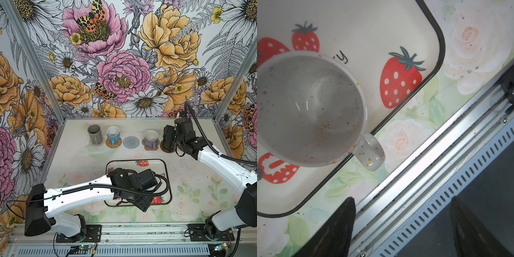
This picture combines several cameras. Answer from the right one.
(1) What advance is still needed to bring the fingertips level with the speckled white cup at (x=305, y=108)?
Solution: 11.6 cm.
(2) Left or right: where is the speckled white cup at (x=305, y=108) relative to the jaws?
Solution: Left.
